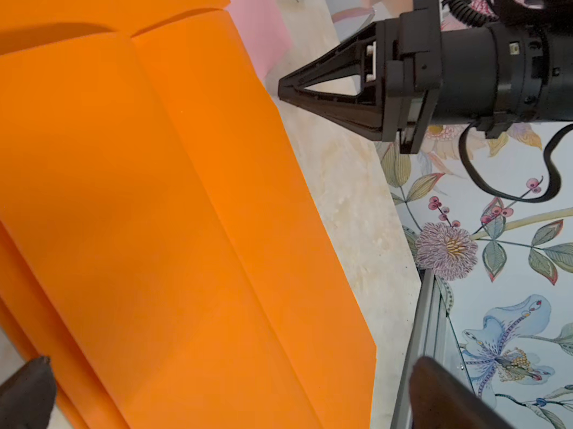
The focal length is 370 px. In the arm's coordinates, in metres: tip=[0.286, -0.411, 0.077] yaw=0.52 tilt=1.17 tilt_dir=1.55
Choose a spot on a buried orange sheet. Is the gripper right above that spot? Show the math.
Buried orange sheet: at (95, 191)
Spot straight below the gripper: (101, 374)
Offset right in the image ~ -0.014 m
Offset up in the image ~ 0.062 m
Image right, in the arm's axes = (cos(yaw), sin(yaw)) = (cos(0.52), sin(0.52)) = (0.868, 0.497)
Image up, in the arm's axes = (-sin(yaw), cos(yaw)) = (-0.497, 0.868)
Move = offset right * image right + offset up * image up = -0.014 * (0.868, 0.497) + 0.062 * (-0.497, 0.868) = (-0.043, 0.047) m
Target = tip + move = (0.286, -0.411) + (-0.043, 0.047) = (0.243, -0.364) m
Length of the move = sqrt((-0.043)**2 + 0.047**2) = 0.064 m
Lined up (within 0.02 m)? 0.064 >= 0.02, so no
